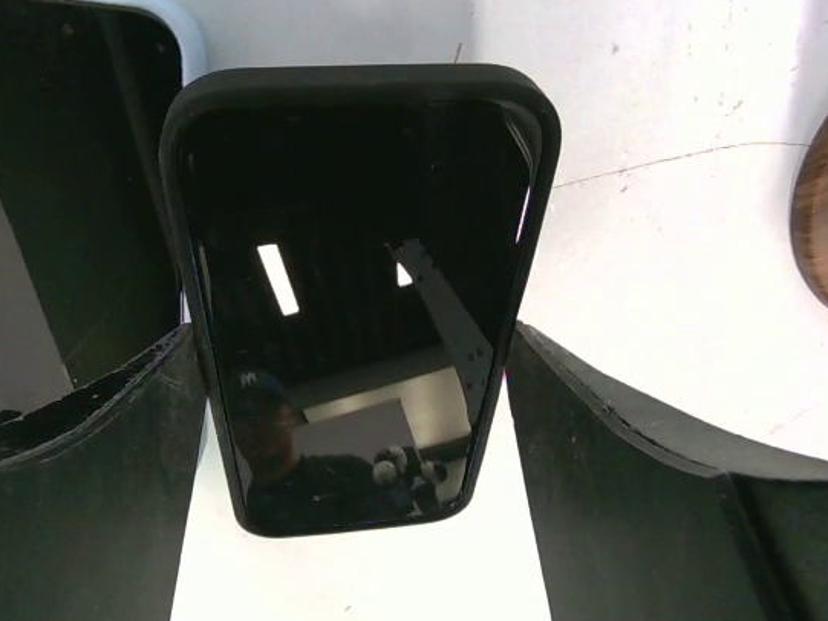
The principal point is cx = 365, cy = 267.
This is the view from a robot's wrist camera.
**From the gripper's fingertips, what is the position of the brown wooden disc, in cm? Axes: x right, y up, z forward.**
(12.5, 2.8, 0.9)

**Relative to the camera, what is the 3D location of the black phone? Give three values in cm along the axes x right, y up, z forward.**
(-0.1, -0.3, 13.3)

